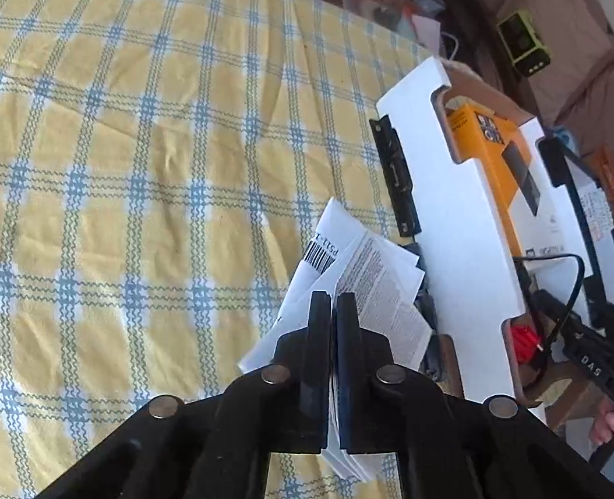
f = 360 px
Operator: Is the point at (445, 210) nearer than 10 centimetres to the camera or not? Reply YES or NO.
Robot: NO
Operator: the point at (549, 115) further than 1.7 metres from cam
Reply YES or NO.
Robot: NO
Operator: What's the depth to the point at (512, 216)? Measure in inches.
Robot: 9.1 inches, roughly.
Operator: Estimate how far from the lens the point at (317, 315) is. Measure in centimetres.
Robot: That's 11.0 centimetres.
